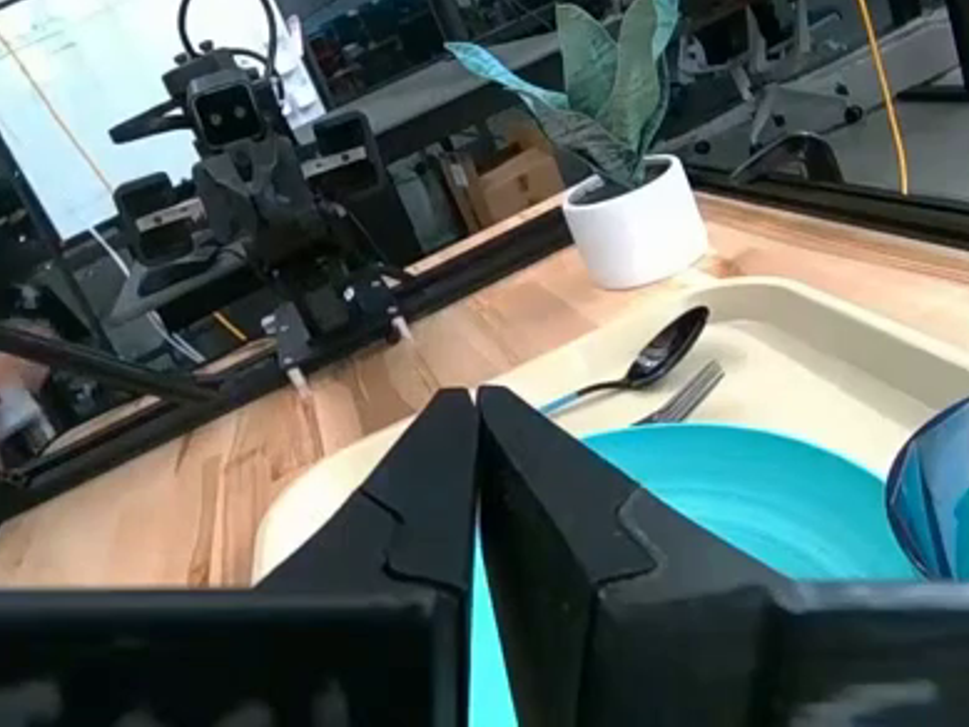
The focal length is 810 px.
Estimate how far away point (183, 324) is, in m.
1.09
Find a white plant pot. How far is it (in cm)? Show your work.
Location: (641, 237)
Opposite edges: (577, 245), (695, 205)
Size in pixels = sqrt((695 - 577)**2 + (245 - 205)**2) = 125 px
Physical size ~ 9.3 cm
Depth = focal length * physical size / size in pixels = 810 * 9.3 / 125 = 60.3 cm
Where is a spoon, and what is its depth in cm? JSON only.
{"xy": [673, 342], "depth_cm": 48.1}
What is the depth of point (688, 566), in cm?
6.0
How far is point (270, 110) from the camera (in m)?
0.60
